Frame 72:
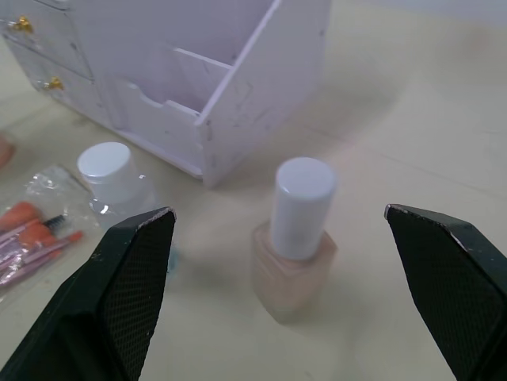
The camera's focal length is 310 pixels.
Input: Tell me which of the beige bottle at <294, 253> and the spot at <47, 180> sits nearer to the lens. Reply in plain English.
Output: Pretty sure it's the beige bottle at <294, 253>.
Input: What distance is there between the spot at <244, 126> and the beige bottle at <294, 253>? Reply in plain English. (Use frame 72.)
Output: approx 5.6 in
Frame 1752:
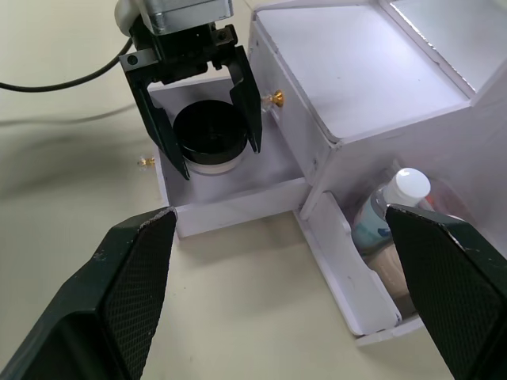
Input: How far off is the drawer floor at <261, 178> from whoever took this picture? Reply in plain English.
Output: It's about 12.3 in away.
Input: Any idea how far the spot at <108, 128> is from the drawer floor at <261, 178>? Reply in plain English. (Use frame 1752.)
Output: 6.9 in
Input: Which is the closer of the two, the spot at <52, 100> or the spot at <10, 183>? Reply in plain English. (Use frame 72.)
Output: The spot at <10, 183> is nearer the lens.
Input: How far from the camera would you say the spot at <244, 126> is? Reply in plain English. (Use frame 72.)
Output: About 10.2 in from the camera.
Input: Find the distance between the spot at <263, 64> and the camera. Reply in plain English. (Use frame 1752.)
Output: It's roughly 10.8 in from the lens.
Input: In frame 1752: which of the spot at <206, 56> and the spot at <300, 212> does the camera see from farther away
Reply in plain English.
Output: I think the spot at <300, 212>.
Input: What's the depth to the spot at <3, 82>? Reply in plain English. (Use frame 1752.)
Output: 13.9 in or so.
